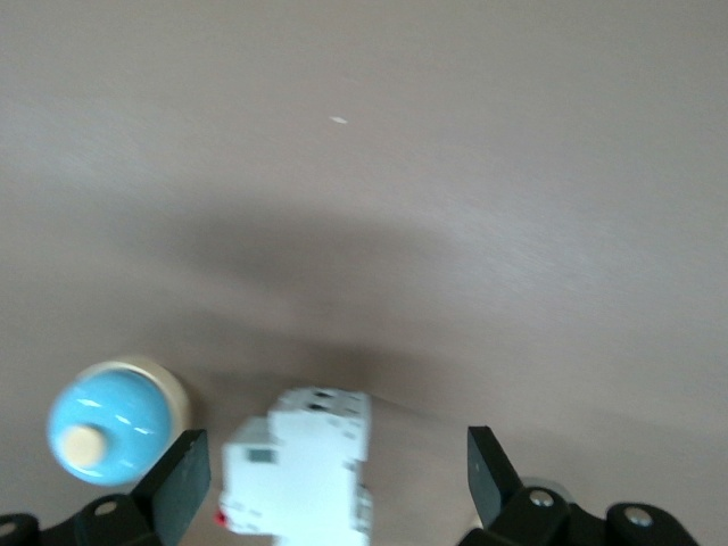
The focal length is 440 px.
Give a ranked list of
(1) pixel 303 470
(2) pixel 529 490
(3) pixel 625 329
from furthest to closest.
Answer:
1. (3) pixel 625 329
2. (1) pixel 303 470
3. (2) pixel 529 490

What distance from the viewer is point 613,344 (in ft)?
0.740

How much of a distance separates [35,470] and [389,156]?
26.8 centimetres

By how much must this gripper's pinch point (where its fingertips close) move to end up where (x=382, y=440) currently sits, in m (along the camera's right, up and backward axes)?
(0.020, -0.030, -0.073)

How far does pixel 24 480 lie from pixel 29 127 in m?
0.200

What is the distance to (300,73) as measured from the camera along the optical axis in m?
0.226

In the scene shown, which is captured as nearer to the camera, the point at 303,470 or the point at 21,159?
the point at 303,470

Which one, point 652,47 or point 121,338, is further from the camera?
point 121,338

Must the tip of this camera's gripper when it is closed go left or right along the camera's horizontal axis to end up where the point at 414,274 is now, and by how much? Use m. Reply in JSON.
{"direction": "right", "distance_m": 0.036}

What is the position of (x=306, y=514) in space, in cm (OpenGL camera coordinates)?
(-2.8, -11.3, -20.6)

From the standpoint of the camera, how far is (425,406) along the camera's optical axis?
0.234m

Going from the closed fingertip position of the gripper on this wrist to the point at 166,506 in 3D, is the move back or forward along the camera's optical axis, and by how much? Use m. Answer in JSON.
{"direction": "back", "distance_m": 0.046}

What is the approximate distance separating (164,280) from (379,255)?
118mm

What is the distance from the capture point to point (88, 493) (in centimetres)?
25.0

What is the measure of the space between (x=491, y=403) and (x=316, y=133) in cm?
16.8

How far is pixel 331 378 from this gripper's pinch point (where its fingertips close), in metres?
0.073

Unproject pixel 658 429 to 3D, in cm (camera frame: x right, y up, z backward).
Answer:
(15.2, -8.1, -22.7)

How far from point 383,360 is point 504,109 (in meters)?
0.142

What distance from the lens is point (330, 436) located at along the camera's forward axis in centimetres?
20.3

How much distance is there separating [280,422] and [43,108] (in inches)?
8.32

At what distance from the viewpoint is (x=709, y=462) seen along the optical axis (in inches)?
8.91

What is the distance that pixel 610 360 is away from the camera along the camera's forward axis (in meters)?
0.226

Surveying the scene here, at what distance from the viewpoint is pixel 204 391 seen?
9.52 inches

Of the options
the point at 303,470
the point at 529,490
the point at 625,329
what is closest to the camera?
the point at 529,490

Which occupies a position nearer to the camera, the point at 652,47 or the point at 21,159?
the point at 652,47

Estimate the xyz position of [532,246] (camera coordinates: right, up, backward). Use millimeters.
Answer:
(85, 15, -225)

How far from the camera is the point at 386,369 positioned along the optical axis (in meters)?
0.234
